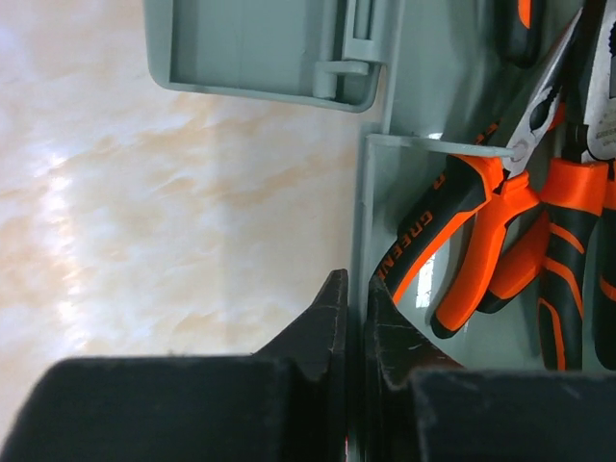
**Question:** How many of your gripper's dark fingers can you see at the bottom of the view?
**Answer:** Two dark fingers are visible.

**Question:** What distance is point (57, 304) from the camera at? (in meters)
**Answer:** 0.211 m.

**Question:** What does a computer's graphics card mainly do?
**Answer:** Renders images for display

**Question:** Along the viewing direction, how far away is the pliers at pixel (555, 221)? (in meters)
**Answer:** 0.175 m.

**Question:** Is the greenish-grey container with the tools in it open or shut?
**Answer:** It is open, with the tools inside showing.

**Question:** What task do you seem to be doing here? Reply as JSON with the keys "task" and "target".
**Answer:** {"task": "gripping or moving part of the toolbox", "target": "edge of the greenish-grey toolbox"}

